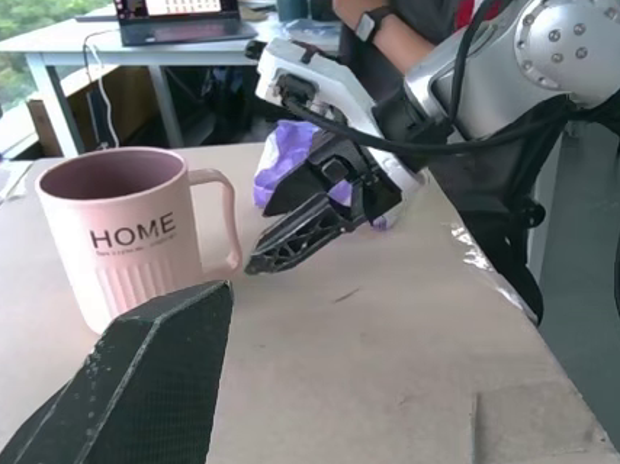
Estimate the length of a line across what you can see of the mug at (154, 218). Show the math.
Actual size ≈ 10.5 cm
Edges: (60, 255), (233, 189)
Size in the image = √((233 - 60)² + (255 - 189)²) = 185 px
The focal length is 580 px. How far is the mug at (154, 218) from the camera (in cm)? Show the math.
Depth = focal length × actual size / size in the image = 580 × 10.5 / 185 = 32.9 cm
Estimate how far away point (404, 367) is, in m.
0.324
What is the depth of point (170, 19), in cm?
114.3
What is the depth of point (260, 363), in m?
0.323
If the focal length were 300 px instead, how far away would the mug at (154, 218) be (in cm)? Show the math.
Depth = focal length × actual size / size in the image = 300 × 10.5 / 185 = 17.0 cm
